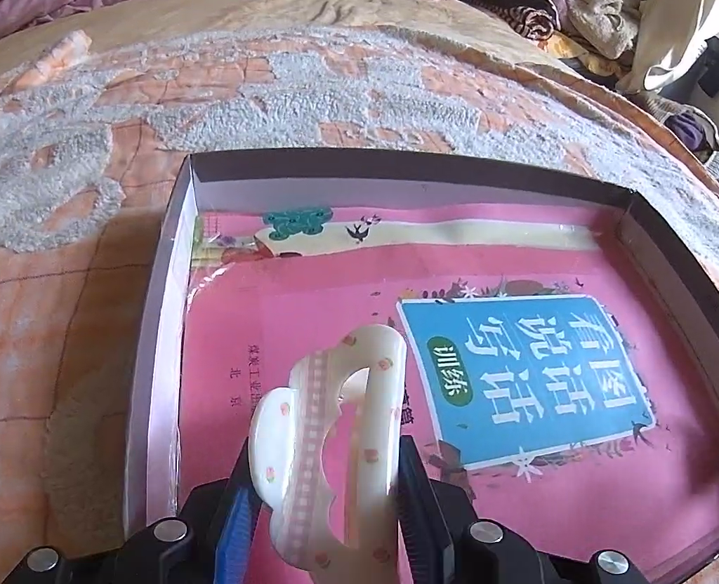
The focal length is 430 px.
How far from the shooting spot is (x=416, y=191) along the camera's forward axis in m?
0.244

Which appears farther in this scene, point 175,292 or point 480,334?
point 480,334

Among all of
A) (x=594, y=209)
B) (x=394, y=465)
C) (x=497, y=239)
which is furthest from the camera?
(x=594, y=209)

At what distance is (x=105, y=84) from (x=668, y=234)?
524 millimetres

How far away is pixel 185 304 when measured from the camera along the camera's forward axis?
0.177m

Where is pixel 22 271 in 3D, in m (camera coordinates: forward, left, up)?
(0.179, 0.176, 0.017)

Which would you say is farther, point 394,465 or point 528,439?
point 528,439

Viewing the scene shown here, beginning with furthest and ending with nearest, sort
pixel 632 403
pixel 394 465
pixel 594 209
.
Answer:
pixel 594 209 → pixel 632 403 → pixel 394 465

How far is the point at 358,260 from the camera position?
0.702 feet

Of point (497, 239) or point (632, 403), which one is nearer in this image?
point (632, 403)

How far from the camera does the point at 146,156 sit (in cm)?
26.4

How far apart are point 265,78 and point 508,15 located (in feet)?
4.252

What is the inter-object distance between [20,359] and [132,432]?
98 mm

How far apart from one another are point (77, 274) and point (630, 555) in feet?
0.934

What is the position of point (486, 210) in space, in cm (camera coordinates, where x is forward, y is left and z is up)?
(25.7, -7.8, 5.1)

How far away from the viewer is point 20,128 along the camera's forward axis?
0.297 metres

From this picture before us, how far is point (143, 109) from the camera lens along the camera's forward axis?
31.9cm

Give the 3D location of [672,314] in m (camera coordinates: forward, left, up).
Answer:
(0.234, -0.209, -0.007)

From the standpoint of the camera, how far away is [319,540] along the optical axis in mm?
91

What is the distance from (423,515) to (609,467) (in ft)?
0.402

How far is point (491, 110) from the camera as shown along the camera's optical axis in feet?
1.394

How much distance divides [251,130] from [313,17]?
0.554 m

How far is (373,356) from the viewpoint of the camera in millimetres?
118
